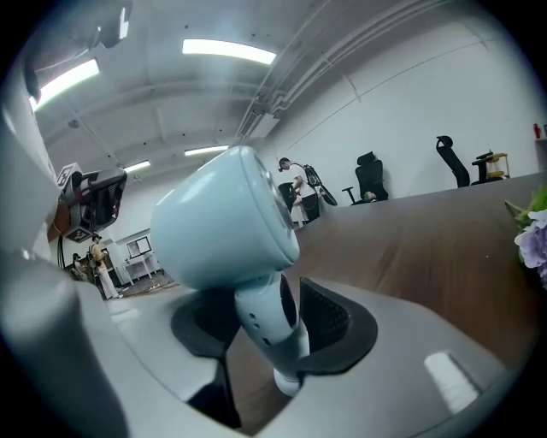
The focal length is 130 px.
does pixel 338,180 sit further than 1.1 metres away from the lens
yep
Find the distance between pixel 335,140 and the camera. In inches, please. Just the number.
85.9
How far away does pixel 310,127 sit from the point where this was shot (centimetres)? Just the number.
248.6
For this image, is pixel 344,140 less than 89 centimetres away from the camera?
nope
